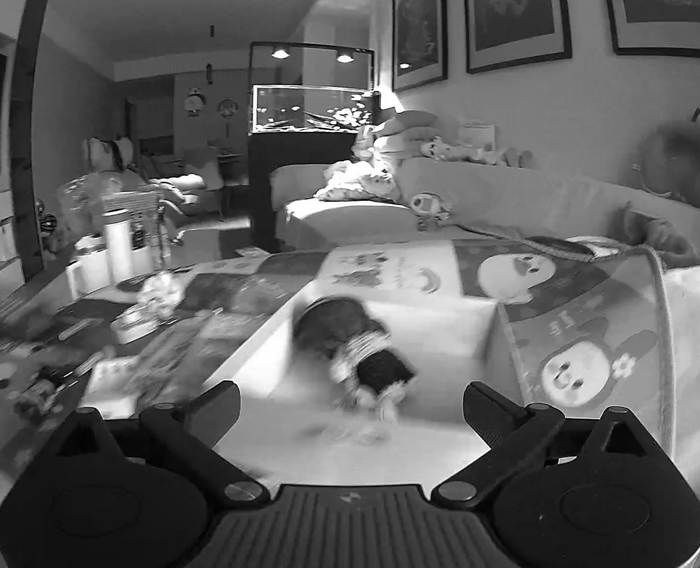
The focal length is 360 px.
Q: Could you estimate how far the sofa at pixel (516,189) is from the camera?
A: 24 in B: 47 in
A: B
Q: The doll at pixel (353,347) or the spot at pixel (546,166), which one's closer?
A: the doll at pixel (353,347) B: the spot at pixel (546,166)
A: A
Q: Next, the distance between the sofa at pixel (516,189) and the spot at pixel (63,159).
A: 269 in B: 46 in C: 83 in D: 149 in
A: D
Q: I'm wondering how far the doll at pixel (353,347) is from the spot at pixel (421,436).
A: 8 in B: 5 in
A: B
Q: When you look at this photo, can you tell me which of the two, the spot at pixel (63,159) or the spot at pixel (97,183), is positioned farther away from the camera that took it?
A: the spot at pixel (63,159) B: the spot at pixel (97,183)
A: A
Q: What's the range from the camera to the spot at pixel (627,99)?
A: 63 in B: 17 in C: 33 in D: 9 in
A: C
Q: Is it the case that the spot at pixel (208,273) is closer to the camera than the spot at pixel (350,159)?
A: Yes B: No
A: A
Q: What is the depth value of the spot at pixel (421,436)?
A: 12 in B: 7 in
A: B
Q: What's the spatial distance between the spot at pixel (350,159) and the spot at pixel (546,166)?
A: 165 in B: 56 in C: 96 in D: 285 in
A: B
